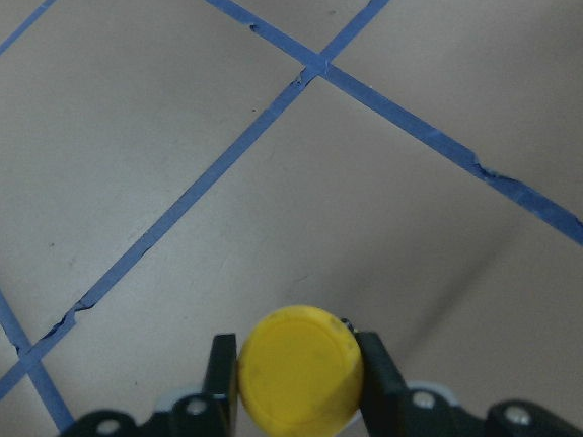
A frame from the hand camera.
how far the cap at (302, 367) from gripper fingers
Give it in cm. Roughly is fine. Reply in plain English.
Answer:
The cap at (302, 367) lies roughly 2 cm from the fingertips.
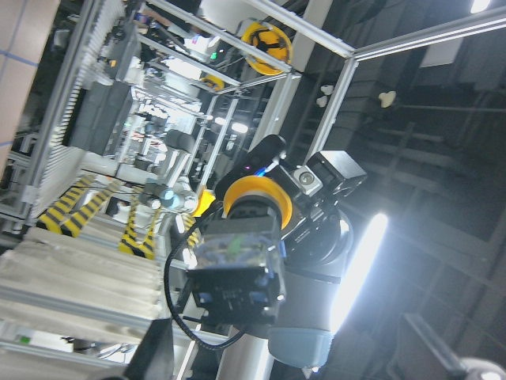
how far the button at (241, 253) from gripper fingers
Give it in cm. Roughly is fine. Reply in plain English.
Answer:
The button at (241, 253) lies roughly 4 cm from the fingertips.
